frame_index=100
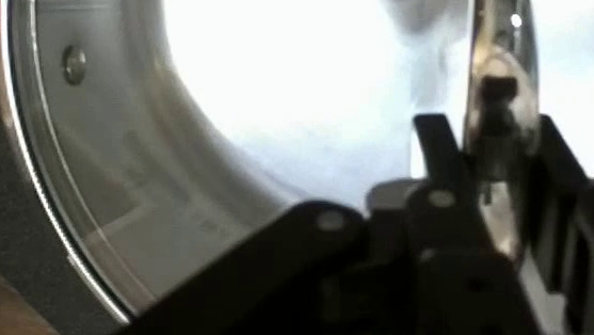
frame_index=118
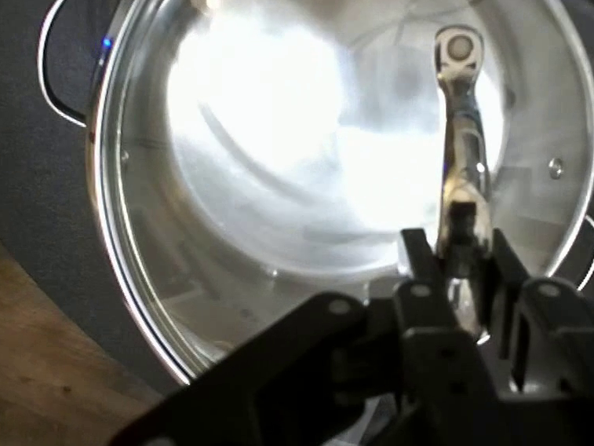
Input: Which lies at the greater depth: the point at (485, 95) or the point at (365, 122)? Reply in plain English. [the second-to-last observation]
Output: The point at (365, 122), I'd say.
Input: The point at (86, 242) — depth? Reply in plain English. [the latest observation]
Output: That's 421 mm.
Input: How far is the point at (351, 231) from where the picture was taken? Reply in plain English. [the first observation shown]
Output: It's roughly 119 mm from the lens.
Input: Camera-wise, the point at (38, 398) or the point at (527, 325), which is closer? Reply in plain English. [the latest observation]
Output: That's the point at (527, 325).
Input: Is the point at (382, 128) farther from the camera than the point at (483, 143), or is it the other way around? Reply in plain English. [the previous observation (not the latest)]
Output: the point at (382, 128)
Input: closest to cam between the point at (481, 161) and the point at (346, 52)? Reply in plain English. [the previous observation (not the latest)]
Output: It's the point at (481, 161).
